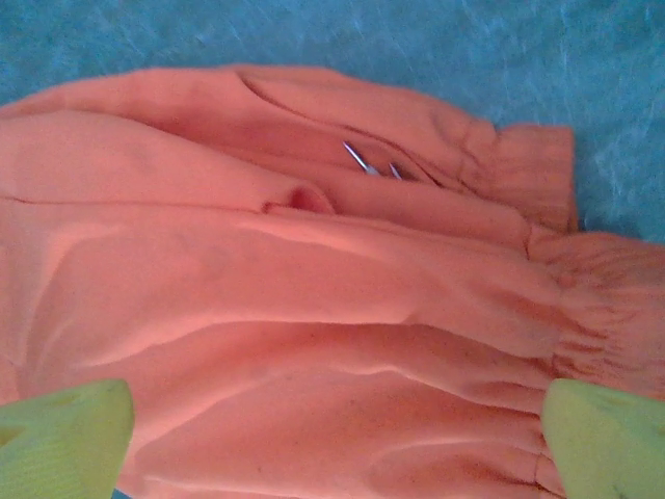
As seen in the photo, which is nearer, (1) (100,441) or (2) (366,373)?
(1) (100,441)

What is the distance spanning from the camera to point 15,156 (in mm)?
289

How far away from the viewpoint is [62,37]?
289 mm

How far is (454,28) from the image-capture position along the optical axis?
6.89 inches

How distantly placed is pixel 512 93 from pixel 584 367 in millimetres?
111

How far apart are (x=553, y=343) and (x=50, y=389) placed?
0.369m

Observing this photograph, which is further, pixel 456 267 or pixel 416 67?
pixel 416 67

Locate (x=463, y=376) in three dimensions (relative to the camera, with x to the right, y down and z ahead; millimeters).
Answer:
(48, 49, 152)

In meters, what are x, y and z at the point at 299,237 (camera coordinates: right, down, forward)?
(-0.015, -0.004, 0.170)

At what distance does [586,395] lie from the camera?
81 mm

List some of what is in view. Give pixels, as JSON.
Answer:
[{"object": "elastic band", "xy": [582, 301]}]

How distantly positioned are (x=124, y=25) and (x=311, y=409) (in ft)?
0.861

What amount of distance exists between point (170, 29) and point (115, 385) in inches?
9.07

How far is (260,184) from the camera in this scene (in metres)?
0.182

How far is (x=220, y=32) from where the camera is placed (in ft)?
0.750

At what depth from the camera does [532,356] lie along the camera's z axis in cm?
13.5

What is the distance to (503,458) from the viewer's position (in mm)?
157

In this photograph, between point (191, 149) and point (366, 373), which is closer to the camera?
point (366, 373)
